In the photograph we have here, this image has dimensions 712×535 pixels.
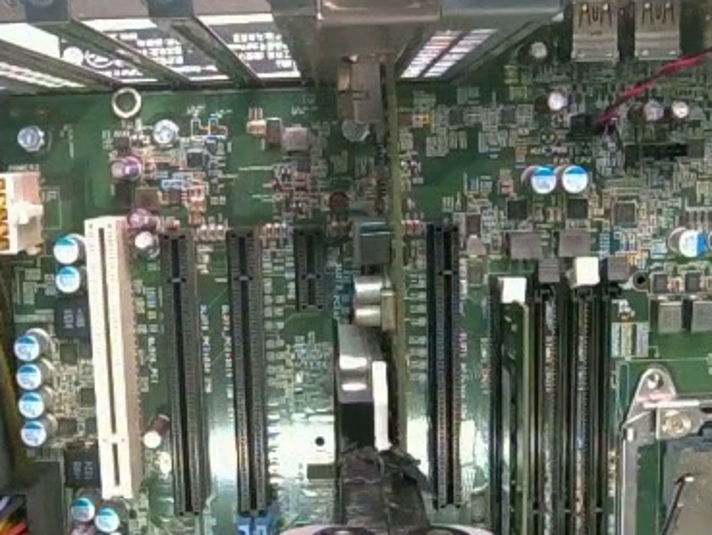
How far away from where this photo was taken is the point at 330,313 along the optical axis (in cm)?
23.9

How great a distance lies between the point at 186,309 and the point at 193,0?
12.9 cm

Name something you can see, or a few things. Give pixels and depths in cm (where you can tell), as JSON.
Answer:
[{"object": "gpu", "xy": [375, 354]}, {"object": "green motherboard", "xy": [209, 159], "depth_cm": 23.2}]

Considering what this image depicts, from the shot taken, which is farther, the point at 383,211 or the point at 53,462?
the point at 53,462

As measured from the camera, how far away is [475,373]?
24.1 cm

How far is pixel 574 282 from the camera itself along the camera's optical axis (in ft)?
0.731

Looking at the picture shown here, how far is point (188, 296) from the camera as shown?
234 mm

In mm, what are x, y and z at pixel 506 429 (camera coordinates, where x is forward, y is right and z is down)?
(242, 47, 51)

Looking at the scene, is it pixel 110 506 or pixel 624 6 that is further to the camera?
pixel 110 506

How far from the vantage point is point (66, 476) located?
24.0cm

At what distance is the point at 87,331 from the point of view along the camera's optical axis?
23.4 cm

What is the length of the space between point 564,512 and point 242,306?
0.403ft

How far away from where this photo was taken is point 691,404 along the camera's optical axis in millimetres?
241

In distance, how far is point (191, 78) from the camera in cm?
21.5

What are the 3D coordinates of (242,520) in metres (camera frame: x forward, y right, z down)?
(0.245, -0.037, 0.081)

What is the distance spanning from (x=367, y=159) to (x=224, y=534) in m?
0.128

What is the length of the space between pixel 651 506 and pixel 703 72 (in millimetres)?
138
